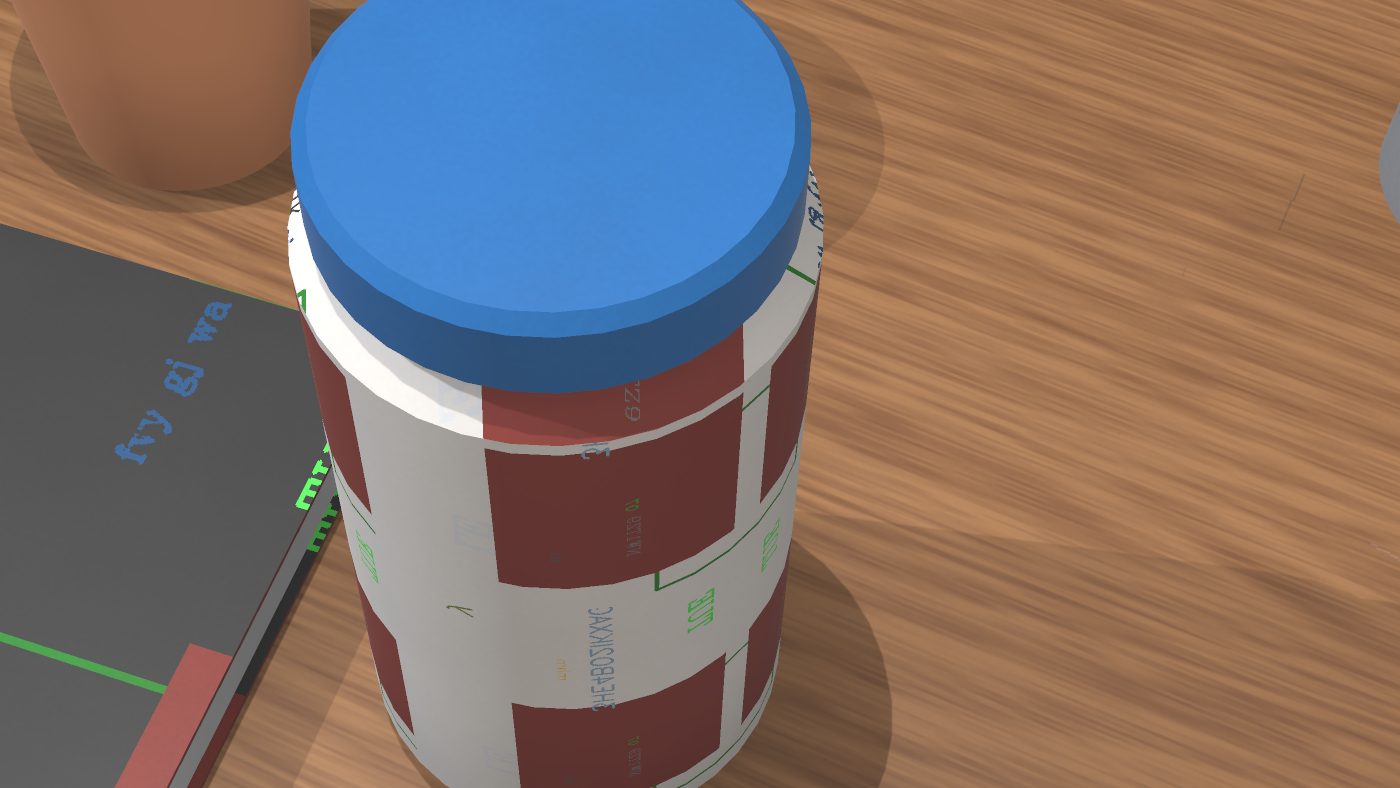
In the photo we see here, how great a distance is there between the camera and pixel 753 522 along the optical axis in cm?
30.0

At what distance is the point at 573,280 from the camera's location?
0.250 metres

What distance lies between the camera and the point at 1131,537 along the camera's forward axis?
1.285ft

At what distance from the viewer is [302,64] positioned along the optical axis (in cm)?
42.6

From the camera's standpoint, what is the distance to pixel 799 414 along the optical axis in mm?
297

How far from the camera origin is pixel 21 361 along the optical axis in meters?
0.389

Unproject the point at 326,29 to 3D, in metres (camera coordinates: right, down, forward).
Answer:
(-0.076, -0.074, 0.454)

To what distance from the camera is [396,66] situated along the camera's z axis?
26.7 cm

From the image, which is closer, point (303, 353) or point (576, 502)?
point (576, 502)

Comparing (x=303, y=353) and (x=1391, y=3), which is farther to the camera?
(x=1391, y=3)

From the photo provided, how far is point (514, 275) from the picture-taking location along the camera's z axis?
0.821 ft

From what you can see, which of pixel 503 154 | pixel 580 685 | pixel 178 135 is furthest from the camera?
pixel 178 135

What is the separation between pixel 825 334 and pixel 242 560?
115 millimetres

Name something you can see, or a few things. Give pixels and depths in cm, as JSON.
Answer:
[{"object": "jar", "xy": [562, 371], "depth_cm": 25.4}]

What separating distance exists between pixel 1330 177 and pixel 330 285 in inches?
9.58

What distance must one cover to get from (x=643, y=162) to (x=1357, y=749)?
0.181 metres

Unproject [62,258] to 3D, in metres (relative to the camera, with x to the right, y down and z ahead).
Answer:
(-0.114, -0.024, 0.402)

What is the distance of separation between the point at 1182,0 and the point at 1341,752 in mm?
169
